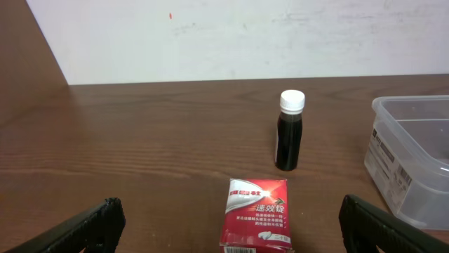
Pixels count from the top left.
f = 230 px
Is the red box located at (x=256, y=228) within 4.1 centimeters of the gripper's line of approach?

Nope.

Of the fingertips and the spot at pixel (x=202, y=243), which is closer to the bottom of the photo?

The spot at pixel (x=202, y=243).

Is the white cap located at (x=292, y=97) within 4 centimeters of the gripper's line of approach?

Nope.

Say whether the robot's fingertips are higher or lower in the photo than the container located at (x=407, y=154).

Lower.

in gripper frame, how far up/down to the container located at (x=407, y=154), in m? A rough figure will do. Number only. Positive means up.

-0.05

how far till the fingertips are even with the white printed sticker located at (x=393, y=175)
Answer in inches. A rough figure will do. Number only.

5

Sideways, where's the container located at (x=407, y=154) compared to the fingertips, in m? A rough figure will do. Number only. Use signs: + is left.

-0.19

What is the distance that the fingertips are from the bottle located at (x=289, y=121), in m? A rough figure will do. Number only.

0.21

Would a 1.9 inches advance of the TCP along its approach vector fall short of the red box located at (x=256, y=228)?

Yep.

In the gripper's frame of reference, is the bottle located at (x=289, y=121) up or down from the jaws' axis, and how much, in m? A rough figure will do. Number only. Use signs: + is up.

-0.05

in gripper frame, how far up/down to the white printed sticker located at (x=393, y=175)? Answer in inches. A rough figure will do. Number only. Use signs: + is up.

-4

